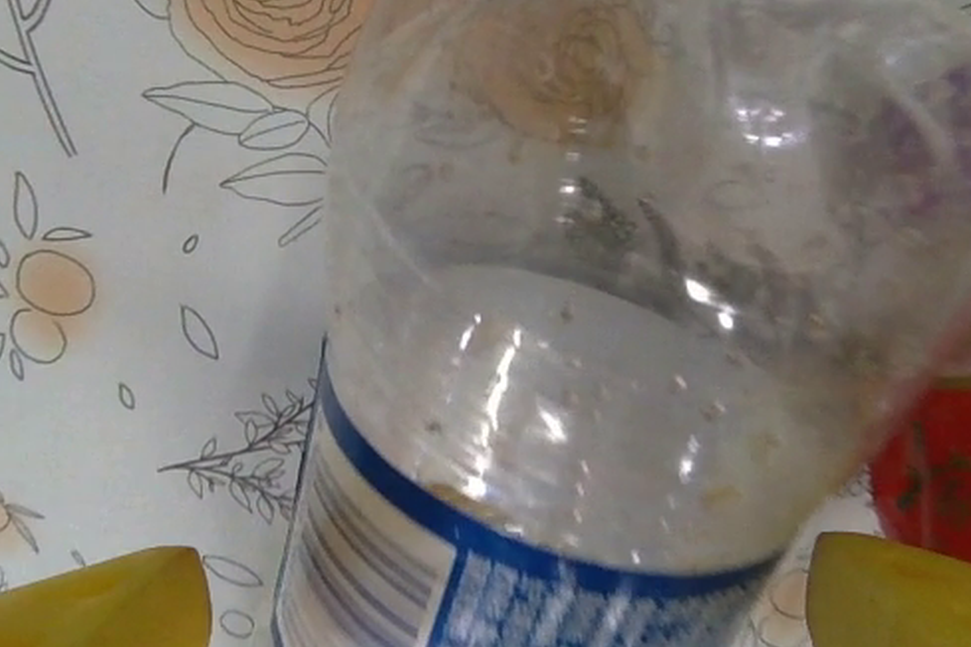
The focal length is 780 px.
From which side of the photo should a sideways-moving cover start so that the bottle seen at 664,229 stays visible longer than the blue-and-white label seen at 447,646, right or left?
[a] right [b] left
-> [b]
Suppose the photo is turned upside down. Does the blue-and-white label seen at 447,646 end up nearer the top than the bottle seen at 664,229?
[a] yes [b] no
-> [a]
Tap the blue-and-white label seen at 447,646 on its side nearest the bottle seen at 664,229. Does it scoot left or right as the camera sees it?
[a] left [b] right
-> [a]
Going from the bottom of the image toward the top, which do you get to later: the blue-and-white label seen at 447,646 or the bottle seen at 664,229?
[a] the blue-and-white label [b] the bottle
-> [b]
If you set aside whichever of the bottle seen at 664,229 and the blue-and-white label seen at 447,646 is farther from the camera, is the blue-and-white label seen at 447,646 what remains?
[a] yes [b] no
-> [a]
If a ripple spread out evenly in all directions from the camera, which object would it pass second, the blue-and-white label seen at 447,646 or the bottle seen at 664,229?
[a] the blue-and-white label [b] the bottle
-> [b]
